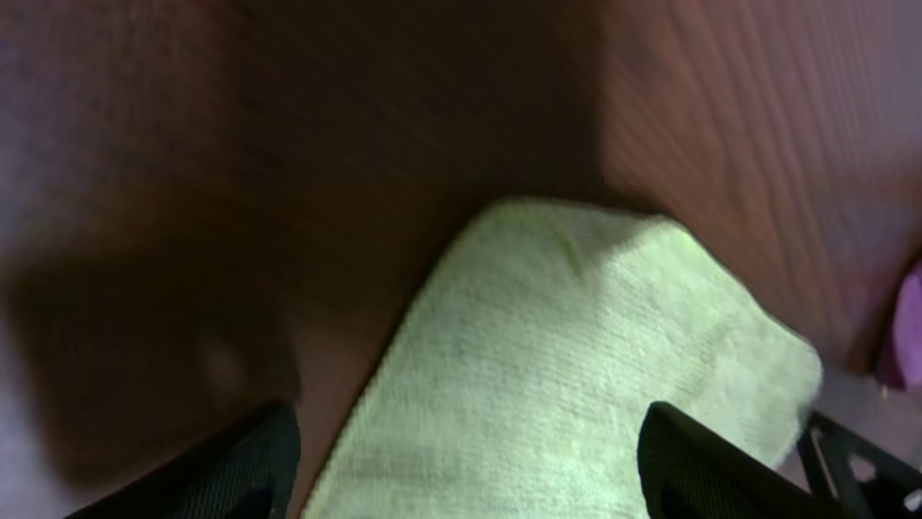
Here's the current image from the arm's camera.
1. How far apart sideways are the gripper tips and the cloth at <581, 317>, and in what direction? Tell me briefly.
3.9 cm to the right, more or less.
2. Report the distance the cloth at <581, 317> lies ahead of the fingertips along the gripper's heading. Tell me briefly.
Approximately 5.8 cm.
